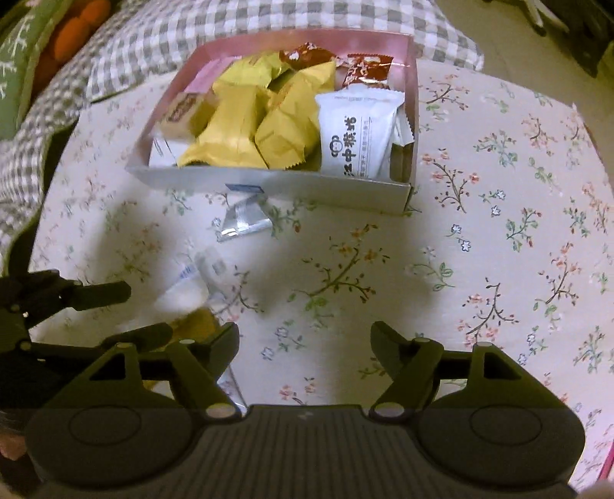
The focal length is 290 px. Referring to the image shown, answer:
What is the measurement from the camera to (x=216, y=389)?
0.213 ft

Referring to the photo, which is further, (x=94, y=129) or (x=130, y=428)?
(x=94, y=129)

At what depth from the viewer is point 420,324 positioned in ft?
0.618

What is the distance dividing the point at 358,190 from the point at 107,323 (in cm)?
26.4

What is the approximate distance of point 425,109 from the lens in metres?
0.232

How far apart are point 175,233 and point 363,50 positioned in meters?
0.270

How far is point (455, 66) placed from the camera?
242 millimetres

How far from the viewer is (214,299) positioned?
22.1 cm

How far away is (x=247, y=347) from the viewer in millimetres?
204

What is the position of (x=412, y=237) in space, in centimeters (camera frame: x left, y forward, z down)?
(-8.2, 20.5, -1.8)

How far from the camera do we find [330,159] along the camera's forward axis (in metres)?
0.187

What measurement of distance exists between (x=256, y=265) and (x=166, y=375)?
0.482 feet

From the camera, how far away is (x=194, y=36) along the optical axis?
0.268 m

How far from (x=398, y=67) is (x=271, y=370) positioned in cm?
32.1

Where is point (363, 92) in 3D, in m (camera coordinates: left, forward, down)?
(-0.041, 0.169, -0.116)

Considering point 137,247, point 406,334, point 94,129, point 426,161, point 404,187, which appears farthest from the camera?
point 94,129

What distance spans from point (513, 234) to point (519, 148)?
100 mm

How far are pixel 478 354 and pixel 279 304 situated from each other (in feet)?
0.500

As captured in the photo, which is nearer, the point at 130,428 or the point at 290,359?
the point at 130,428

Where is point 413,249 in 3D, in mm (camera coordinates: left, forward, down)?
(-82, 203, -9)

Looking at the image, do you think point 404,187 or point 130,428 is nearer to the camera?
point 130,428

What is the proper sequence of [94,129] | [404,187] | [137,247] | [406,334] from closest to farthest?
1. [404,187]
2. [406,334]
3. [137,247]
4. [94,129]

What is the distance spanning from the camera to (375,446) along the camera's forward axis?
0.146 ft
